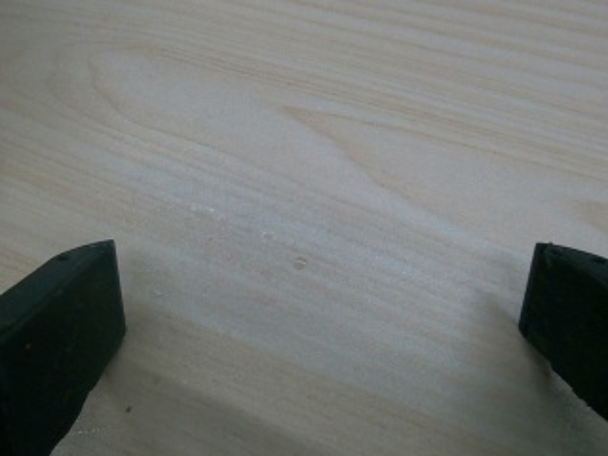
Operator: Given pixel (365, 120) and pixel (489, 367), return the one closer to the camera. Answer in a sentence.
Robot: Comparing pixel (365, 120) and pixel (489, 367), the smaller distance from the camera belongs to pixel (489, 367).
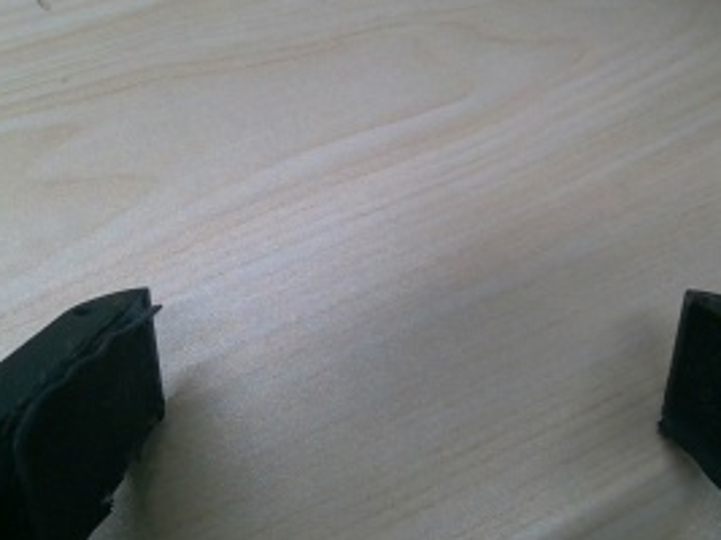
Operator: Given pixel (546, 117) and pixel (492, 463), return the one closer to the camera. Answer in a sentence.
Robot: Comparing pixel (546, 117) and pixel (492, 463), the smaller distance from the camera belongs to pixel (492, 463).
